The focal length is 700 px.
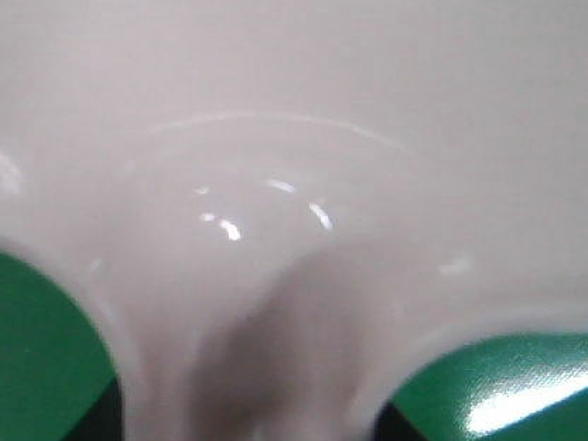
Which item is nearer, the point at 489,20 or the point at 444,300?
the point at 489,20

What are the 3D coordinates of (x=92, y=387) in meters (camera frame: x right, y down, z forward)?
(-0.053, 0.044, 0.178)

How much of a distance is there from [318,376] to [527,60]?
0.059 m

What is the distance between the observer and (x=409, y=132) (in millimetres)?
115

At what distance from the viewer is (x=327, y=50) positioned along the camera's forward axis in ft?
0.374

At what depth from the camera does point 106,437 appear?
9.2cm

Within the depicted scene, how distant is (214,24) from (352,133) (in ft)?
0.093

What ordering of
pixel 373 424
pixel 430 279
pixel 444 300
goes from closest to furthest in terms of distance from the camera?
pixel 373 424 → pixel 430 279 → pixel 444 300

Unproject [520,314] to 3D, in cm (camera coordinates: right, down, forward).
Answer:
(4.8, 2.0, 15.4)

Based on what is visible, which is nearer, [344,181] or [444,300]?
[344,181]

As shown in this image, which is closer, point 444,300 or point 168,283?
point 168,283

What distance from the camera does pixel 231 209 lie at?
11.1 cm

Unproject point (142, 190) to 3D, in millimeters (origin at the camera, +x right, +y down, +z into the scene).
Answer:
(-25, -5, 112)

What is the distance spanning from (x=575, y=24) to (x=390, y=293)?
0.050 metres

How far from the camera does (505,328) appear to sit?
0.528 ft

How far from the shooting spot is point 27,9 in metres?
0.107

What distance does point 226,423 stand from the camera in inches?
4.05

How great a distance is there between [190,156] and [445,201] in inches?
1.66

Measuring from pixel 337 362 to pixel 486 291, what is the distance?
1.56 inches

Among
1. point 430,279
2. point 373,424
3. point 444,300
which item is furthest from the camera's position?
point 444,300

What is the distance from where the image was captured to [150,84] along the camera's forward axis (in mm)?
113

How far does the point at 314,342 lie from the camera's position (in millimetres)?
109

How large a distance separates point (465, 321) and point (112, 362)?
82 mm
